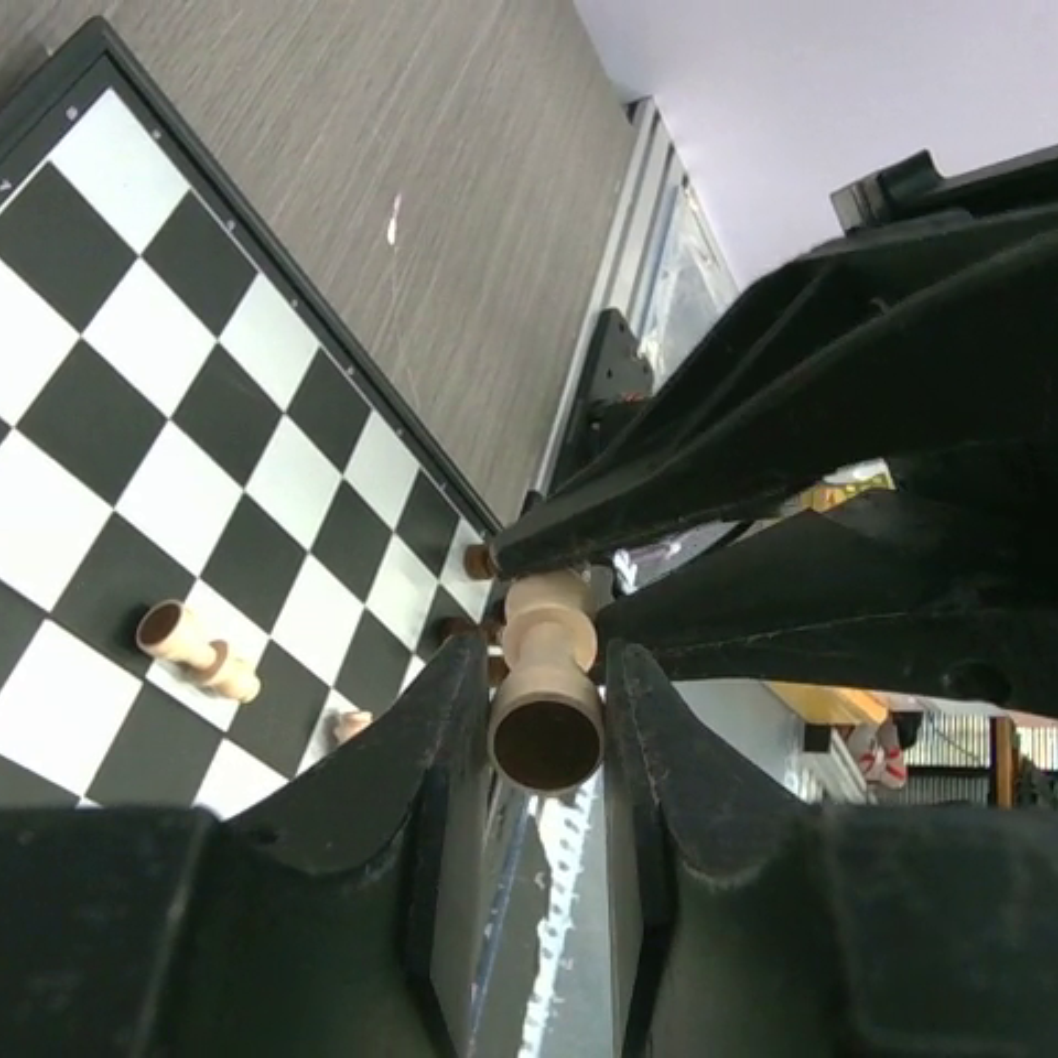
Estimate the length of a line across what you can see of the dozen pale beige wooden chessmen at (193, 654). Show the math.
Physical size ≈ 4.2 cm
Edge pixels: (147, 612), (247, 702)
Apparent size = √((247 − 147)² + (702 − 612)²) = 135 px
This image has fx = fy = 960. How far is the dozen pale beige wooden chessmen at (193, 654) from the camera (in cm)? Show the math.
Depth = focal length × physical size / apparent size = 960 × 4.2 / 135 = 29.9 cm
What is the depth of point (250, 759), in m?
0.31
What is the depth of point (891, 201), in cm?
16.5
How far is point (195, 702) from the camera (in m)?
0.29
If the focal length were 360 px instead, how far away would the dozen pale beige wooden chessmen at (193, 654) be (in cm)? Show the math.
Depth = focal length × physical size / apparent size = 360 × 4.2 / 135 = 11.2 cm
